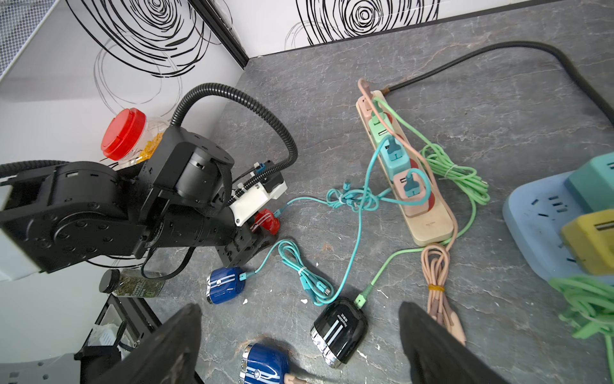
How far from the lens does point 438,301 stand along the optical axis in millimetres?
241

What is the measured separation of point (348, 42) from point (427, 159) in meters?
0.357

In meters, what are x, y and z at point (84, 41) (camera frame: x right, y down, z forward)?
(-0.469, -0.303, 0.467)

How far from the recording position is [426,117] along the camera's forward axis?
13.56 inches

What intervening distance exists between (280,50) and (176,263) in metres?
0.631

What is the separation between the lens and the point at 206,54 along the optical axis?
0.668m

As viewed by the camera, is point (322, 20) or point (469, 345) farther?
point (322, 20)

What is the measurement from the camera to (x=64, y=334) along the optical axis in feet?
1.728

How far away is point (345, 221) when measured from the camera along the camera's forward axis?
0.347 metres

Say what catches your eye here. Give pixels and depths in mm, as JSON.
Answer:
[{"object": "black striped shaver", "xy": [339, 332], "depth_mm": 264}]

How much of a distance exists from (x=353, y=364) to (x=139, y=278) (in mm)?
456

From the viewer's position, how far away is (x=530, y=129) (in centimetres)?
27.3

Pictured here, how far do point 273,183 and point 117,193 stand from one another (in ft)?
0.561

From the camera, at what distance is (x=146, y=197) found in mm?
205

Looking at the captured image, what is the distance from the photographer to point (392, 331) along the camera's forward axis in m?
0.265

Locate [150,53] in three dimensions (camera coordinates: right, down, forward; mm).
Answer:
(-390, -334, 560)

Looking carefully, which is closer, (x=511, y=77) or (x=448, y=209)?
(x=448, y=209)

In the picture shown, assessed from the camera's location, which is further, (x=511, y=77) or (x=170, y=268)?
(x=170, y=268)
